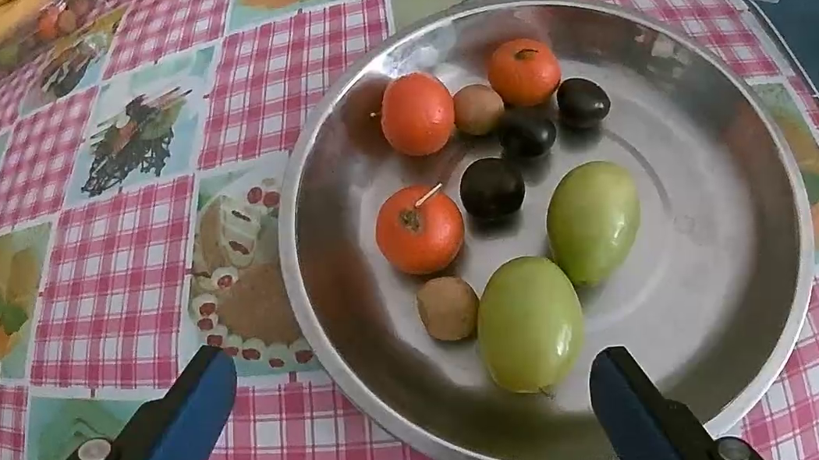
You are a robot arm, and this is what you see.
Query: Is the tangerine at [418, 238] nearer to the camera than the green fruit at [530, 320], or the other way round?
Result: The green fruit.
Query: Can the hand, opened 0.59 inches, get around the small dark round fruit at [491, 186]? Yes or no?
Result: No.
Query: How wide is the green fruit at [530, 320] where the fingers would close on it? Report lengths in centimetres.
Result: 3.7 centimetres.
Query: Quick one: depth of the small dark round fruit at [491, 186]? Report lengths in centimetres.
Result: 19.7 centimetres.
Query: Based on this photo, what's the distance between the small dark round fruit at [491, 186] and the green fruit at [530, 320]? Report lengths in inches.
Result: 2.5 inches.
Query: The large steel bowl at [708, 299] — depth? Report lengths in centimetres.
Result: 17.5 centimetres.
